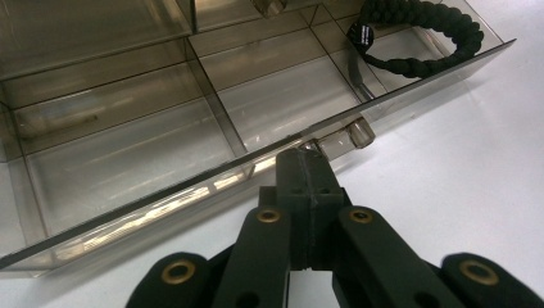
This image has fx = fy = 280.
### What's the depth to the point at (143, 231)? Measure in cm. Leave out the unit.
10.1

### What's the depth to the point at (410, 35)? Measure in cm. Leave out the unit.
17.7

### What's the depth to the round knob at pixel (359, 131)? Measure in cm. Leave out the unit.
10.8

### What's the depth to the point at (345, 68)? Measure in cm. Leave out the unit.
15.6

